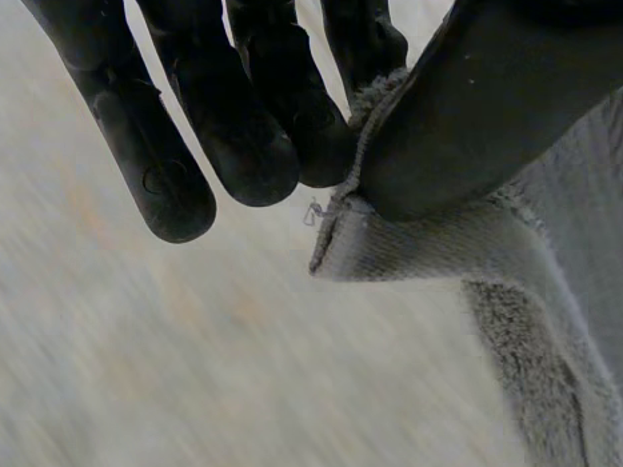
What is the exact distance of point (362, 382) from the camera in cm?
56.7

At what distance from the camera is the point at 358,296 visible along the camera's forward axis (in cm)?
58.5

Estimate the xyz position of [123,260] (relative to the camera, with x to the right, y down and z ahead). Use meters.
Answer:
(-0.199, 0.029, 0.563)

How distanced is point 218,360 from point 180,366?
0.038 m

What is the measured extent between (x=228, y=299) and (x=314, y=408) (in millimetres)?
148

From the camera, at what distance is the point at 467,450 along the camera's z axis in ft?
1.849

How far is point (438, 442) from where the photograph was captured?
0.563 metres

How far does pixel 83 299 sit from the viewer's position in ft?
1.806

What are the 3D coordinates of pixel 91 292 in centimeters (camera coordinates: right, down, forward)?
(-22.8, 6.2, 55.3)

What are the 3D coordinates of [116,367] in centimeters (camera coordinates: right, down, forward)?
(-19.8, 13.7, 54.2)

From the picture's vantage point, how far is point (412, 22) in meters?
0.666

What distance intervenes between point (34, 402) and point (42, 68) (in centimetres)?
35.7

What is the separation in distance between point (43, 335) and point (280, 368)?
243mm

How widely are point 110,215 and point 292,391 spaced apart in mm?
272

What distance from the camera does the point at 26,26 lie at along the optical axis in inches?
23.46

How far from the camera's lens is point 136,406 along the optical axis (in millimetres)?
537

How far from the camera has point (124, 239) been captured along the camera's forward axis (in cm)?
56.8

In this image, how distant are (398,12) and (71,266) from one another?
49.5 centimetres
